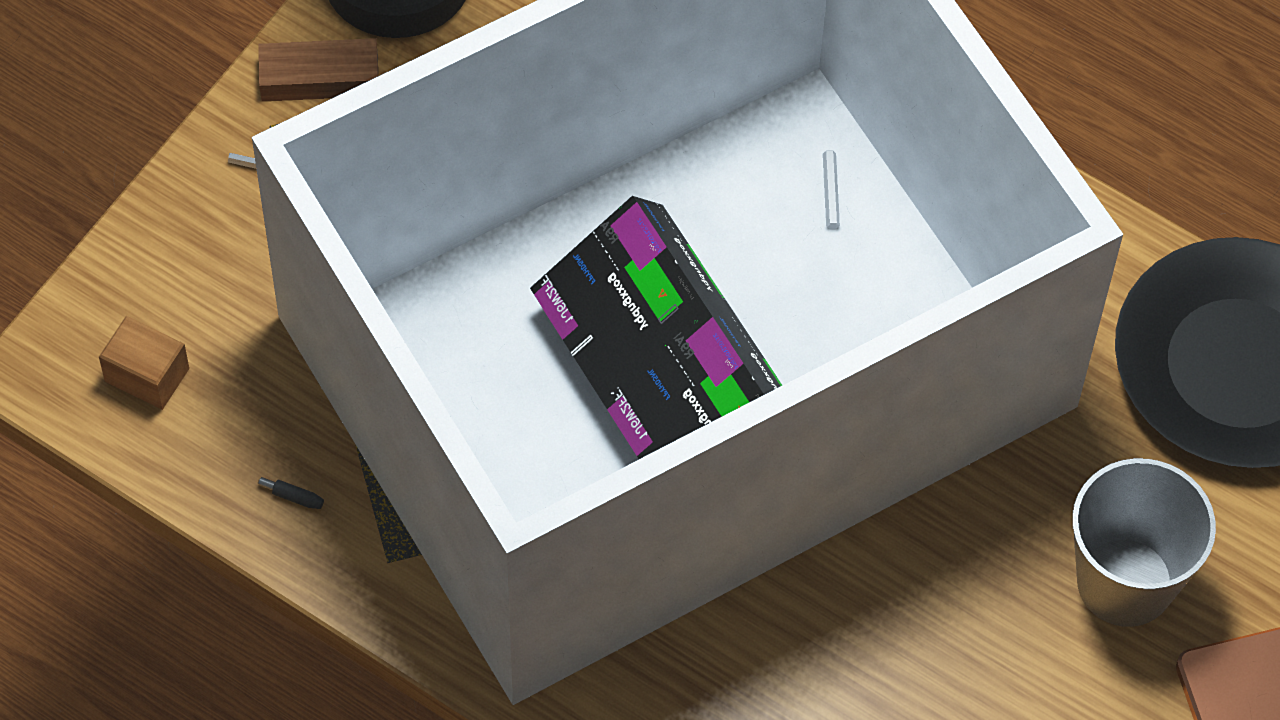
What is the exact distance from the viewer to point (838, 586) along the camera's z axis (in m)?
2.291

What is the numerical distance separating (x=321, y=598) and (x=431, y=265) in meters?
0.234

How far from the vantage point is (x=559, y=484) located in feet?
7.595

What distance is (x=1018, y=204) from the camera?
224.1 cm

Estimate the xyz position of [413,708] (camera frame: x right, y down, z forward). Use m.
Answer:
(-0.178, 0.274, 2.987)

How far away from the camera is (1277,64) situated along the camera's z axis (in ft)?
10.731

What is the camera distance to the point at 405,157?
225.9cm

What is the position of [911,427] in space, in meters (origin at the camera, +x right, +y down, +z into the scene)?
(0.159, 0.040, 2.225)

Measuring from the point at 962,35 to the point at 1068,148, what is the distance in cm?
103.4

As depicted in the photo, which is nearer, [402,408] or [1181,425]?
[402,408]

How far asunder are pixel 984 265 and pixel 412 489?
1.278 feet

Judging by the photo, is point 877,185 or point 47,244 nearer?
point 877,185

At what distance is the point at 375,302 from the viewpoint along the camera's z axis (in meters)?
2.125

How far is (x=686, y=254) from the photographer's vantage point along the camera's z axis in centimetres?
231.6

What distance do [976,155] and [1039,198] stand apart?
0.074 meters

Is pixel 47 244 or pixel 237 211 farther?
pixel 47 244

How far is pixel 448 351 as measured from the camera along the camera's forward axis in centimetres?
235.5

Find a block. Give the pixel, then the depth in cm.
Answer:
(144,362), 231.2 cm
